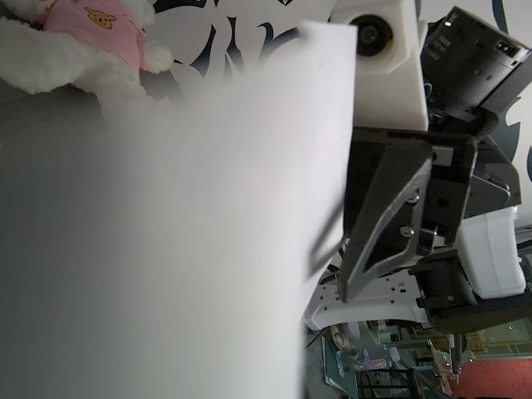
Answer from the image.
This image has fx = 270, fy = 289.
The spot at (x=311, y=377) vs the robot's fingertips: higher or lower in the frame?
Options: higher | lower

lower

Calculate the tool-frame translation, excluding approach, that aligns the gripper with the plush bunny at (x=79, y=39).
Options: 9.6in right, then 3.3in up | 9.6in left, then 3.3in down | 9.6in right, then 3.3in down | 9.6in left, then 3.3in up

9.6in left, then 3.3in up

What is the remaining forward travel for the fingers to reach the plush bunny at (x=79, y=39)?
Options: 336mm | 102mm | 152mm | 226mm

336mm

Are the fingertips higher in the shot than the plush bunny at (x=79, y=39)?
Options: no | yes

no

